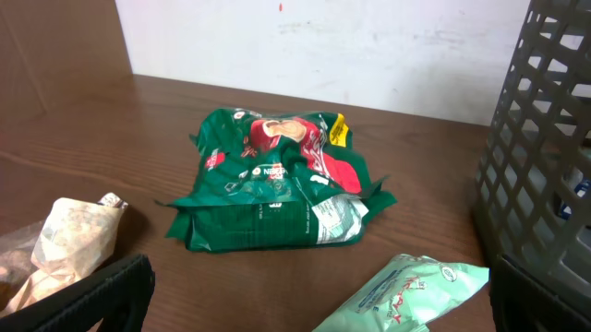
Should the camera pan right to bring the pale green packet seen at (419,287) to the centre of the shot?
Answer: yes
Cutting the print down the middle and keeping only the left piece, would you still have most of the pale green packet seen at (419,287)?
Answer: no
